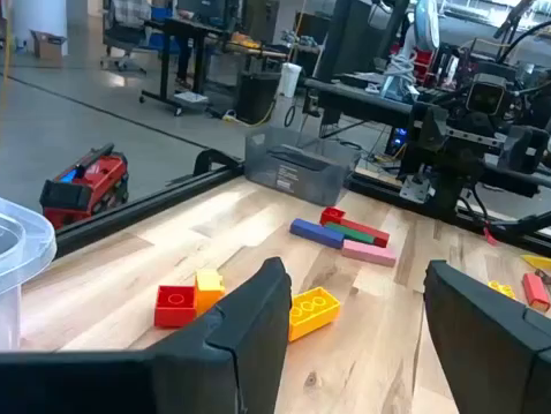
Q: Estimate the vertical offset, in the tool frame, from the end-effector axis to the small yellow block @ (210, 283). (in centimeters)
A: 12.3 centimeters down.
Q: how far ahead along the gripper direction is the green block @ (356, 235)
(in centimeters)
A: Roughly 40.0 centimeters.
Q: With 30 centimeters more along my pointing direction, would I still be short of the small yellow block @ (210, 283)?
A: No.
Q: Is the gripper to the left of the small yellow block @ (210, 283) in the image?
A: No.
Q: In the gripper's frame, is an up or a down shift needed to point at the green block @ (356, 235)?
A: Down.
